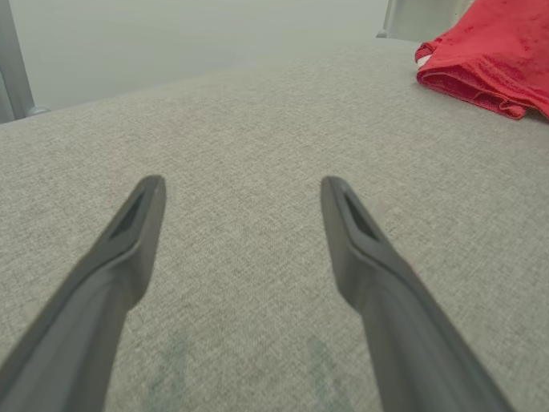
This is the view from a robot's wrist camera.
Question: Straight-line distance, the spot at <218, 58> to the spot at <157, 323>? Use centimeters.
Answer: Close to 72.9 centimeters.

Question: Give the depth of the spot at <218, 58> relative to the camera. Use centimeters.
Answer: Maybe 77.7 centimeters.

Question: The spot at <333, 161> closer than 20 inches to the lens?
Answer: Yes.

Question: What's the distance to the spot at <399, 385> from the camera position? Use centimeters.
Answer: Around 7.2 centimeters.

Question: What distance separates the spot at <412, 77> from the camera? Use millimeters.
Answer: That's 387 millimeters.

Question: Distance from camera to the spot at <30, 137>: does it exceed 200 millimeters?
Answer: Yes.

